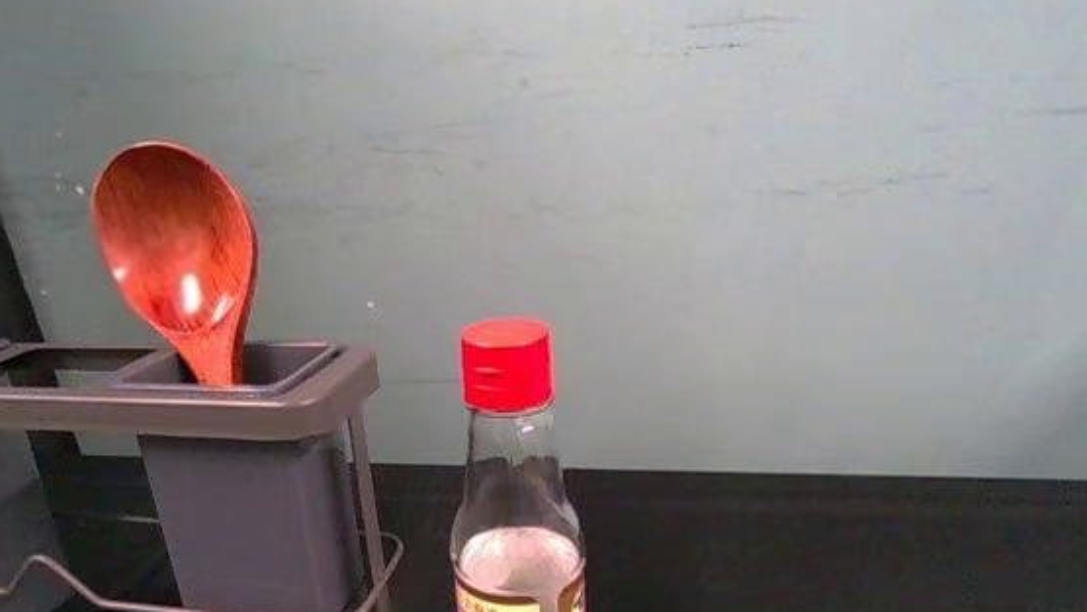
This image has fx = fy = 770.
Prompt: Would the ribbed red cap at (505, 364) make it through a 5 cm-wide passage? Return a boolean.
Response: True

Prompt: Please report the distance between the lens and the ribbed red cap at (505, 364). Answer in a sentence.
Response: The camera is separated from the ribbed red cap at (505, 364) by 9.1 in.

